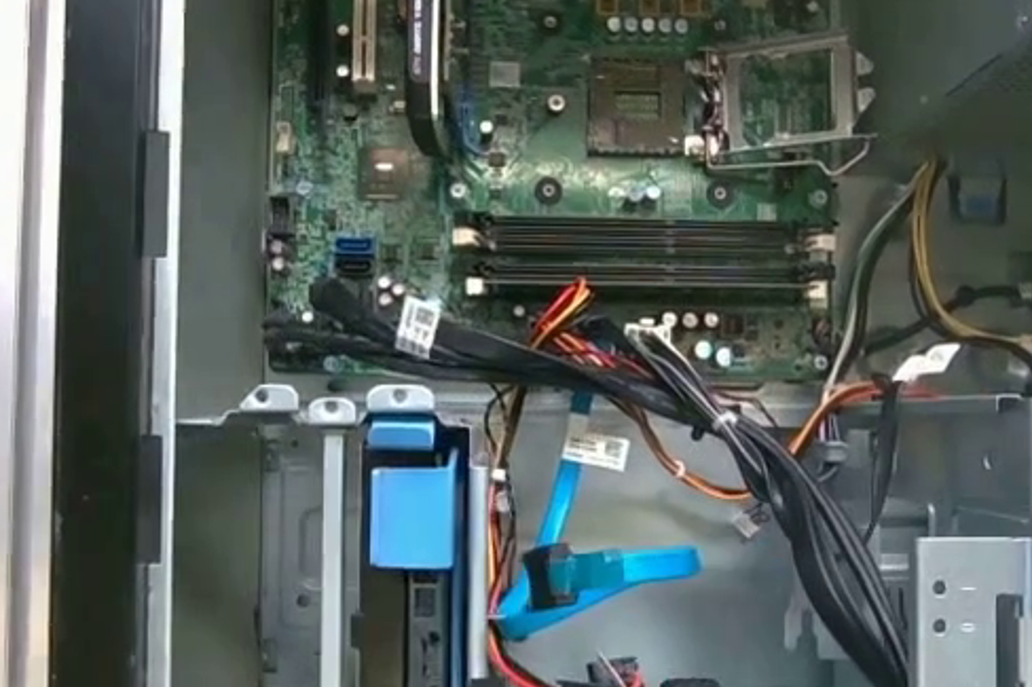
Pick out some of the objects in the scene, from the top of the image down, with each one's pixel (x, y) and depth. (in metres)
blue plastic latch: [415, 434], 0.218 m
blue plastic latch: [413, 521], 0.220 m

